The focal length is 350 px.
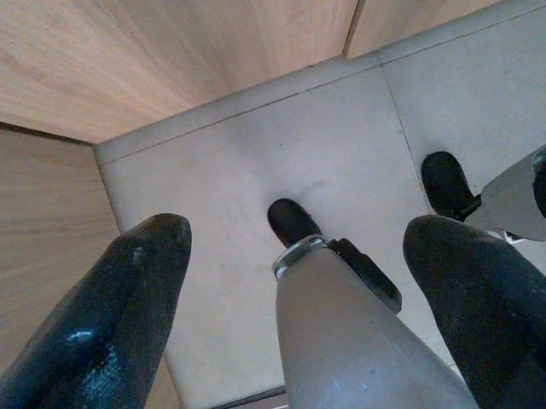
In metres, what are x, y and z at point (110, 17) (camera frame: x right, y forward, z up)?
(-0.144, 0.303, 0.163)

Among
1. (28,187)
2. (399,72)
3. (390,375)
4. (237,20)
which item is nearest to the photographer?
(390,375)

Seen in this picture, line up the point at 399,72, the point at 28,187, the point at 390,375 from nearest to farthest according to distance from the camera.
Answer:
the point at 390,375 < the point at 28,187 < the point at 399,72

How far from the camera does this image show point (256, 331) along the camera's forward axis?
668 mm

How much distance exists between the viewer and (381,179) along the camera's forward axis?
0.64 meters

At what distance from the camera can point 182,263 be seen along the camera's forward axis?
95 mm

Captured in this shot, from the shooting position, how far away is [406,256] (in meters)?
0.10

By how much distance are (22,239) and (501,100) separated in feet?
2.58

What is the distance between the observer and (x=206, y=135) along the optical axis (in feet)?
2.13

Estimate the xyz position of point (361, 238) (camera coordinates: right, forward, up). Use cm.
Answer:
(16.3, 64.9, -6.6)

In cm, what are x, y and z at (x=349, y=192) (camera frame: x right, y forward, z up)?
(14.0, 64.5, 2.0)

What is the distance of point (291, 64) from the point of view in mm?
567

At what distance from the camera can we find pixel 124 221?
664 mm

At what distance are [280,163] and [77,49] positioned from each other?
38.2 centimetres

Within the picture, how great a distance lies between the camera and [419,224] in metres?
0.10

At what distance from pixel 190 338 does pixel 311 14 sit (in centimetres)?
59.5

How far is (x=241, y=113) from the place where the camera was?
644mm

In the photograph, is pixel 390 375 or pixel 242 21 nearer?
pixel 390 375

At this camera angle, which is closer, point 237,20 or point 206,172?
point 237,20

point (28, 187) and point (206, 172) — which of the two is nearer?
point (28, 187)

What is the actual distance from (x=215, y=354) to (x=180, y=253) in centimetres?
65.3

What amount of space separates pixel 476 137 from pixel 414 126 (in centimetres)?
11.5

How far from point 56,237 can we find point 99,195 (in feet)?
0.47
